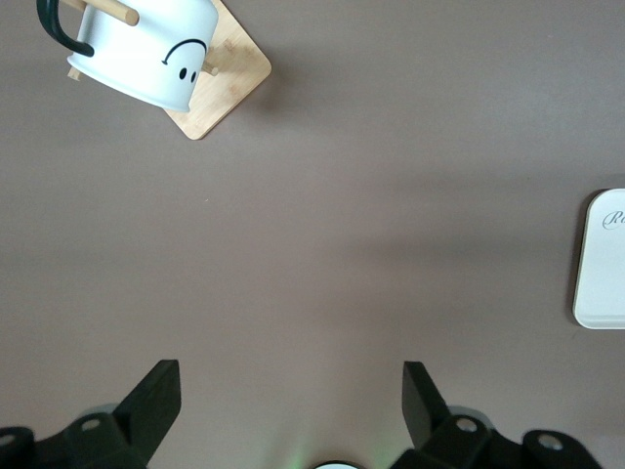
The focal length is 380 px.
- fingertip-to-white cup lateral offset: Left 0.111 m
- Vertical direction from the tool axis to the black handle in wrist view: Up
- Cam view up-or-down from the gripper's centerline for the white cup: Up
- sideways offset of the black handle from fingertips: Left 0.160 m
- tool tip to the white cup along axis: 0.128 m
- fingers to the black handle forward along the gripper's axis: 0.094 m
